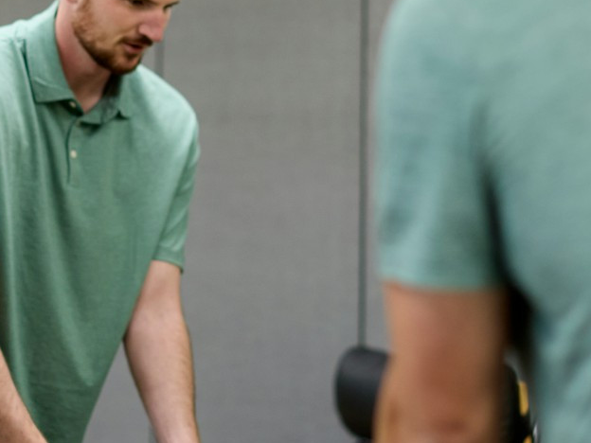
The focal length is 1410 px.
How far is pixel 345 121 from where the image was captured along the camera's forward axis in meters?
4.44

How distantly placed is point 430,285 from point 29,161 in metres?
1.83

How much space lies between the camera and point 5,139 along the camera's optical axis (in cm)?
260

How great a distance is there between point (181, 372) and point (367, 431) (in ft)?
4.32

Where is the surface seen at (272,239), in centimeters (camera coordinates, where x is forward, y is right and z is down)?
(453, -7, 6)

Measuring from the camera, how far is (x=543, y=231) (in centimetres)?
90

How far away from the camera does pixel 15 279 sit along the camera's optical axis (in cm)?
263

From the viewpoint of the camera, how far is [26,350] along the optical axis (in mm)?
2683

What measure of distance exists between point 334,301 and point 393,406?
3.45 m

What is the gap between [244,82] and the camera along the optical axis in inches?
181

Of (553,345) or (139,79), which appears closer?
(553,345)

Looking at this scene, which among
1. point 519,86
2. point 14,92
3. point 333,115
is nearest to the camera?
point 519,86

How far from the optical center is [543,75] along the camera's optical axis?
0.89m

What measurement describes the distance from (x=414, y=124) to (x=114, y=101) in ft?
6.26

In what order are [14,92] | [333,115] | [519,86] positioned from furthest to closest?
[333,115] > [14,92] > [519,86]

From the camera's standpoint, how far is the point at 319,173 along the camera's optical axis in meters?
4.47

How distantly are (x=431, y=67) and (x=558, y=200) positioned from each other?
117 millimetres

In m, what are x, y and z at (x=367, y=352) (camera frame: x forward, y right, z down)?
(4.13, 0.21, 0.38)

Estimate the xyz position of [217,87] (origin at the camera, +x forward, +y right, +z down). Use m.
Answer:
(4.64, -0.26, -0.44)

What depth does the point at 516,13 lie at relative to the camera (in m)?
0.90

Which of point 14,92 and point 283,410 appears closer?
point 14,92

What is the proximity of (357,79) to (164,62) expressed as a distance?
27.4 inches
